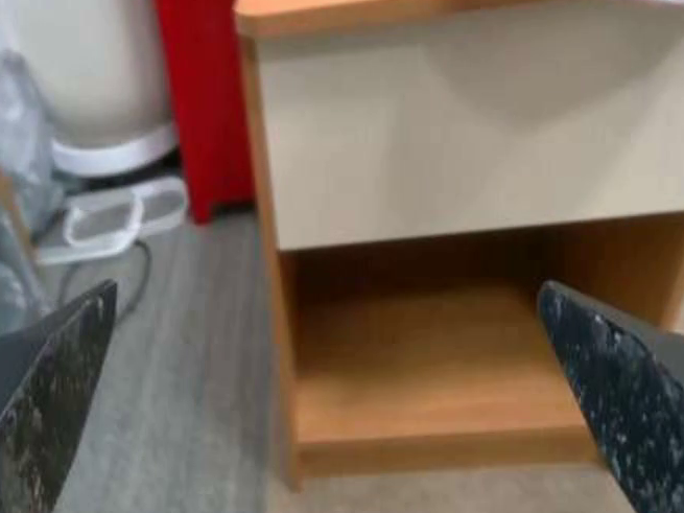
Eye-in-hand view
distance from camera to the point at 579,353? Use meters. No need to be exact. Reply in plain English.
Along the camera's viewing axis, the point at 579,353 is 0.11 meters out.
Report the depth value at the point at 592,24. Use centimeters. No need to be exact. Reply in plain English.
The point at 592,24 is at a depth of 39 centimeters.
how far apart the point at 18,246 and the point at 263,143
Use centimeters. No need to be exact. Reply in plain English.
The point at 18,246 and the point at 263,143 sit about 57 centimeters from each other.
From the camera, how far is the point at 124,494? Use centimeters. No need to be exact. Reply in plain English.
Along the camera's viewing axis, the point at 124,494 is 62 centimeters out.
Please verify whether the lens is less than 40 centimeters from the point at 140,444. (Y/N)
N
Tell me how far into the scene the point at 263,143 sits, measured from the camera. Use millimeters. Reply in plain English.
The point at 263,143 sits 414 millimeters from the camera.
